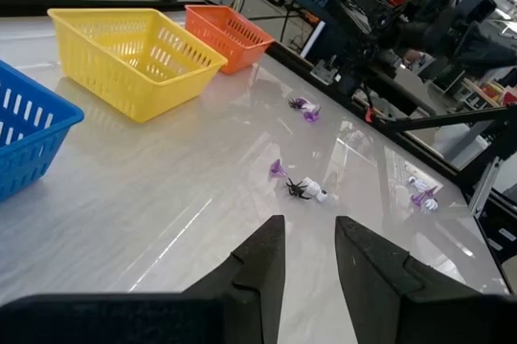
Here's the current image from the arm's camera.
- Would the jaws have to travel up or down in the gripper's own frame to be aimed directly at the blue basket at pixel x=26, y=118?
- up
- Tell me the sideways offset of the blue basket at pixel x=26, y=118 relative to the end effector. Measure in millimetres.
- 178 millimetres to the left
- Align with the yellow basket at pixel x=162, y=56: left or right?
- left
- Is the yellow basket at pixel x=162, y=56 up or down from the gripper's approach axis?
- up
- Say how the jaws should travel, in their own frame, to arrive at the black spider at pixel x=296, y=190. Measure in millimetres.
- 4 millimetres to the right / 84 millimetres down / 235 millimetres forward
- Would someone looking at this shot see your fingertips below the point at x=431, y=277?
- no
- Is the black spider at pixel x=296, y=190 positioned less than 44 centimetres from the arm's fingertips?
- yes
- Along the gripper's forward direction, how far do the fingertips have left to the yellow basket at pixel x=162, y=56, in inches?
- around 12.9 inches
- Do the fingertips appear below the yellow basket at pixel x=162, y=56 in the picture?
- yes
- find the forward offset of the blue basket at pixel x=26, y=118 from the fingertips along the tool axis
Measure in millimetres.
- around 103 millimetres
